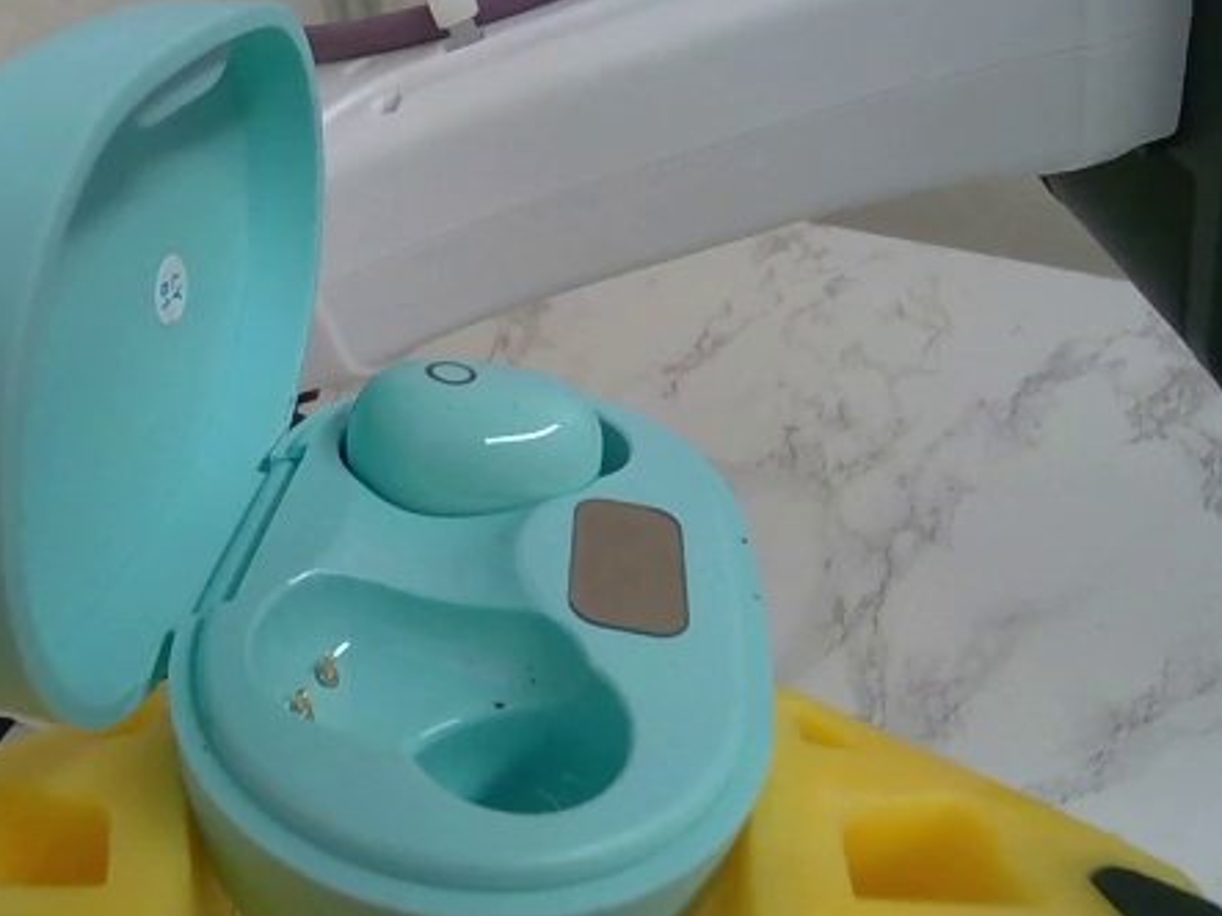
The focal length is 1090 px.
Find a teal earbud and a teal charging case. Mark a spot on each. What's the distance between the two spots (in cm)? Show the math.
Teal earbud: at (448, 440), depth ≈ 9.2 cm
Teal charging case: at (478, 738), depth ≈ 7.3 cm
Gap across the image ≈ 2.0 cm
Depth gap = 9.2 - 7.3 = 1.9 cm
Straight-line distance = √(gap across the image² + depth gap²) = √(2.0² + 1.9²) = 2.8 cm
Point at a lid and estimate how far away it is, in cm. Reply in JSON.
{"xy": [78, 365], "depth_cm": 6.7}
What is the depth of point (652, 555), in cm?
8.5
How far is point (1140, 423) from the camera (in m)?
0.536
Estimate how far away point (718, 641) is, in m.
0.077
